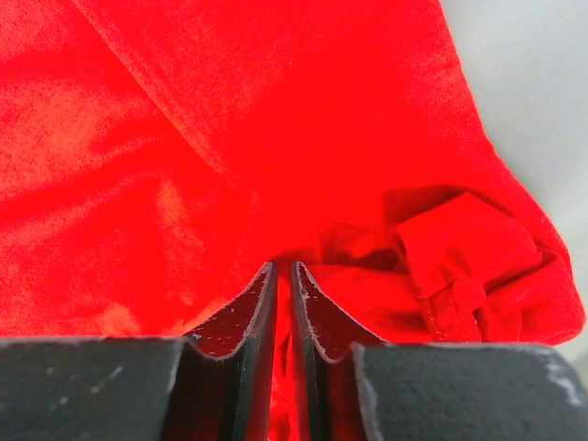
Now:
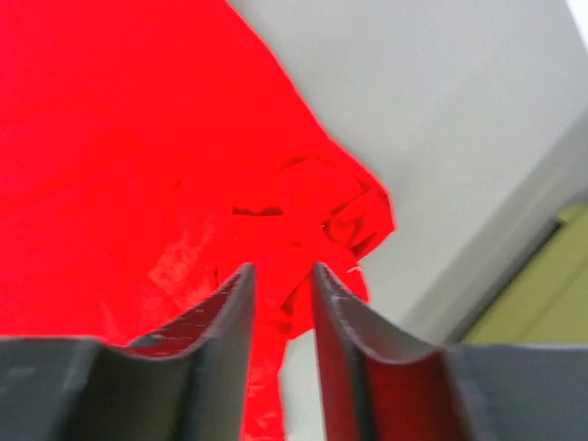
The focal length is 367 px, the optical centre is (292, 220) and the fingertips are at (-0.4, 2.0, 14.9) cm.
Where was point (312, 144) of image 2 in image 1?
[467, 167]
